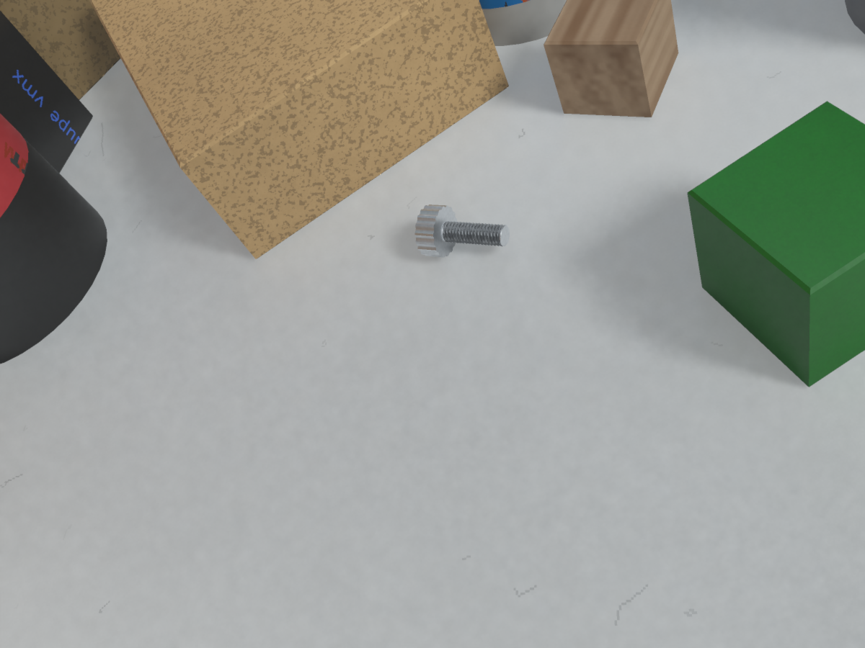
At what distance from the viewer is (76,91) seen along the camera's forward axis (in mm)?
360

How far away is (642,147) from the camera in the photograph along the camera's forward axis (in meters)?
0.231

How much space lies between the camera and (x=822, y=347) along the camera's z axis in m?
0.166

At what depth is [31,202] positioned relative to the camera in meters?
0.262

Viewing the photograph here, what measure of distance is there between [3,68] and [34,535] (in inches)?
7.15

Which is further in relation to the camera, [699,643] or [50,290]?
[50,290]

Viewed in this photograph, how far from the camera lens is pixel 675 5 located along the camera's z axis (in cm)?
26.0

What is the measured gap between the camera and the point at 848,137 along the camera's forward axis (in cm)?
16.5

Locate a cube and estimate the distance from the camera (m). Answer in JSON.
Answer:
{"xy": [791, 241], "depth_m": 0.156}

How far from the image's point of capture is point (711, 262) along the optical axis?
7.22 inches

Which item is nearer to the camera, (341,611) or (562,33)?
(341,611)

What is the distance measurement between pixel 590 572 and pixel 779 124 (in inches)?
5.11

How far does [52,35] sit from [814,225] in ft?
1.034

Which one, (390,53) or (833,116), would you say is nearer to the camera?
(833,116)

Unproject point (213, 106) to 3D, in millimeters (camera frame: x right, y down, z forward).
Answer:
(-64, -63, 239)

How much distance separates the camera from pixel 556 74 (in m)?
0.237

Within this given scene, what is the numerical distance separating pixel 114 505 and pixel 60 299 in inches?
3.35

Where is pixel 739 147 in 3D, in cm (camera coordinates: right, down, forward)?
(8.2, -4.7, 21.9)
